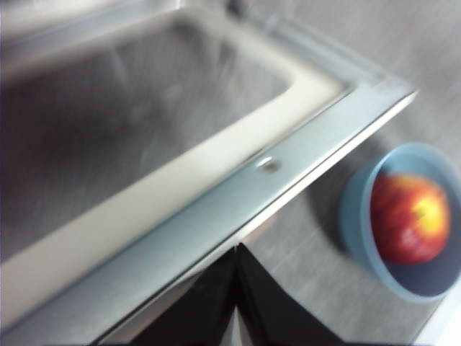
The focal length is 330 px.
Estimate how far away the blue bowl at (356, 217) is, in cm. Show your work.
Real size: about 11.5 cm
Edges: (400, 145), (400, 296)
Size in pixels = 296 - 145 = 151 px
Depth = focal length * real size / size in pixels = 330 * 11.5 / 151 = 25.1 cm
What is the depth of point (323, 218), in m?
0.294
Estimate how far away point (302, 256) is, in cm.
27.9
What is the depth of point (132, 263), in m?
0.118
